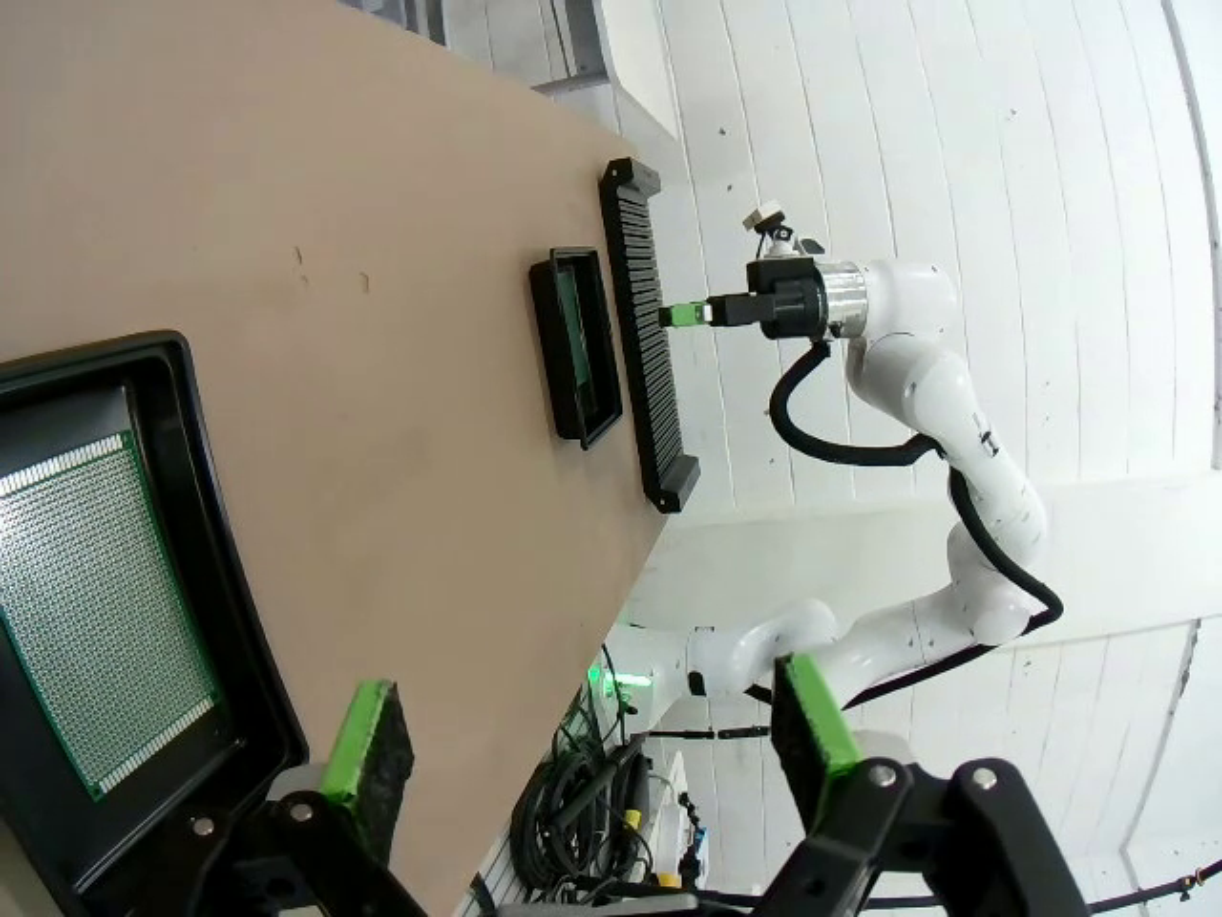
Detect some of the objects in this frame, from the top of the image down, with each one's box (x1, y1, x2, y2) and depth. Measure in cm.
- black slotted rack: [600, 159, 699, 514], 97.6 cm
- black plastic tray: [529, 248, 622, 449], 68.7 cm
- black plastic tray: [0, 332, 307, 915], 17.1 cm
- green perforated circuit board: [0, 434, 220, 799], 19.9 cm

